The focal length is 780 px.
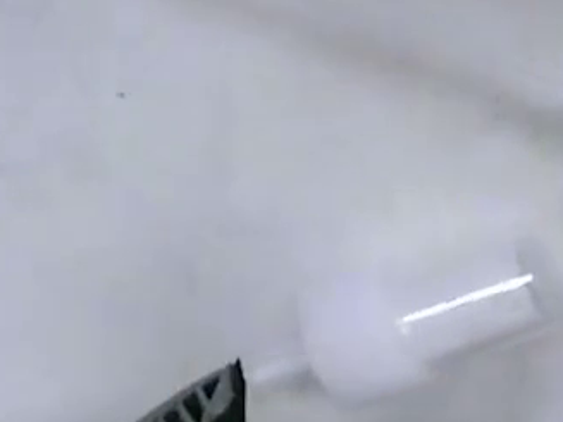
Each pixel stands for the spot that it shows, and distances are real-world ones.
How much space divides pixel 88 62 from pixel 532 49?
0.085 meters

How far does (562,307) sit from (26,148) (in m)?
0.116

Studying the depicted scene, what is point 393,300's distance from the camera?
0.157m

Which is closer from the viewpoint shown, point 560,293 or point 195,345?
point 560,293

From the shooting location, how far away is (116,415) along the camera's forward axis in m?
0.191

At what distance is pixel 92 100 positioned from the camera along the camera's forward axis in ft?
0.534

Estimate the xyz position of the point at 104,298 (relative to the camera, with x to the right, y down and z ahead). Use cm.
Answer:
(-4.1, 2.0, 18.0)

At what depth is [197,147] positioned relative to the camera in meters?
0.160

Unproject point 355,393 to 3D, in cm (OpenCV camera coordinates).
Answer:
(1.6, 3.9, 16.4)

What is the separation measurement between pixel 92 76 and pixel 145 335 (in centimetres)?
5.9

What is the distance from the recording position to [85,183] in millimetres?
170

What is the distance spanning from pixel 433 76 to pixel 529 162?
2.4 centimetres

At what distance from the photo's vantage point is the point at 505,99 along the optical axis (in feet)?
0.456

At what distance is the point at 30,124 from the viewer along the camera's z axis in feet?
0.555

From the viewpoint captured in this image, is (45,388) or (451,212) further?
(45,388)

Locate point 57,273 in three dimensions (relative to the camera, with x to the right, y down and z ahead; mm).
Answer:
(-52, 14, 181)

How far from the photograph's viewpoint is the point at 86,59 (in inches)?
6.30

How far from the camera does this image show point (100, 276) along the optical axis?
0.178 metres

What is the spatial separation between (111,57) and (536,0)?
0.081 m

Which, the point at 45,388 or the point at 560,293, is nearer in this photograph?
the point at 560,293

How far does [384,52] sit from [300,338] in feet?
0.208
